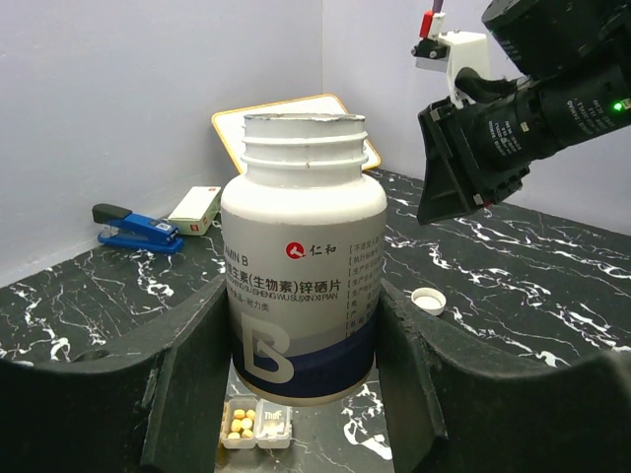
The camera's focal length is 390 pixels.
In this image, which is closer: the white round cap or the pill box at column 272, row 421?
pill box
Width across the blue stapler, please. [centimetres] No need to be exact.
5
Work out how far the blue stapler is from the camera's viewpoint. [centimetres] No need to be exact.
60
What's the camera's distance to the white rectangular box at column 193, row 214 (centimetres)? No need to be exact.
62
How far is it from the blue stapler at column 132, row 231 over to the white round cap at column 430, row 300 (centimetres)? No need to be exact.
45
